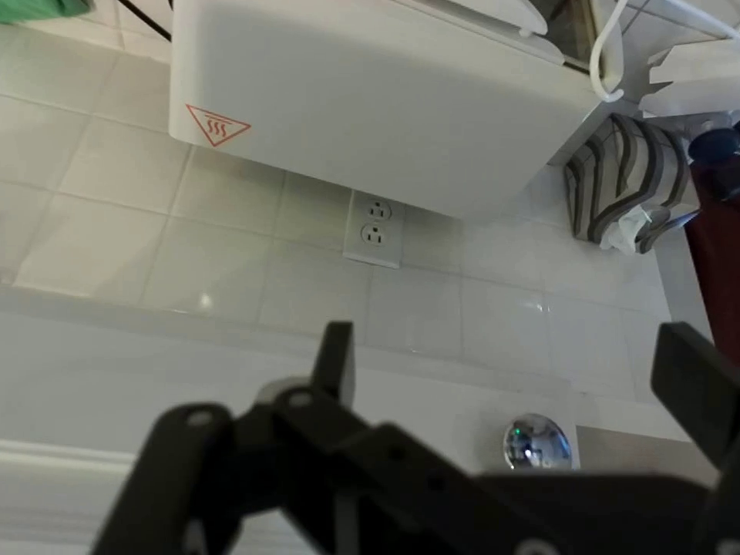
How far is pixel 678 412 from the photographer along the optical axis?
0.143m

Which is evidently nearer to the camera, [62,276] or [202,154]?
[62,276]

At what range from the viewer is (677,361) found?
0.144m

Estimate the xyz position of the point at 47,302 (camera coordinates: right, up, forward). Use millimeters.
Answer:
(-131, -10, 238)

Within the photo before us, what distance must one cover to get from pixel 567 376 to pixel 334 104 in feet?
1.350

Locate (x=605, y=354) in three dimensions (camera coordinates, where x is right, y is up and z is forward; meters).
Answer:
(0.294, -0.096, 0.690)

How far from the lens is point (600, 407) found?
0.983 ft

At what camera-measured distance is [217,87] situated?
498 millimetres

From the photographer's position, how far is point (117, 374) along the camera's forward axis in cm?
22.8

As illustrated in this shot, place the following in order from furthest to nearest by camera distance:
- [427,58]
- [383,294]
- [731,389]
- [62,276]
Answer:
1. [383,294]
2. [62,276]
3. [427,58]
4. [731,389]

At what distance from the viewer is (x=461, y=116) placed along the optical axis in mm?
500

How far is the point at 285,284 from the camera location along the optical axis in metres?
0.626

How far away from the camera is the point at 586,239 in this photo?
0.752 meters

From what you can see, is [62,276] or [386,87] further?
[62,276]

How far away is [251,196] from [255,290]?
4.93 inches

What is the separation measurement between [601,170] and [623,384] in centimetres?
27.6

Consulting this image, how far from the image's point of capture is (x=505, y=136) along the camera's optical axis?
1.692 feet

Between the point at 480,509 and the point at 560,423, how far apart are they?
0.211 meters

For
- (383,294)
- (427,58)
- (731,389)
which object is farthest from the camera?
(383,294)

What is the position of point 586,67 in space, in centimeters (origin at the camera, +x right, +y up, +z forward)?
(17.5, 16.9, 44.7)

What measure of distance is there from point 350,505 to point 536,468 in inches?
6.61

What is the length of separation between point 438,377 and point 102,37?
0.671 m
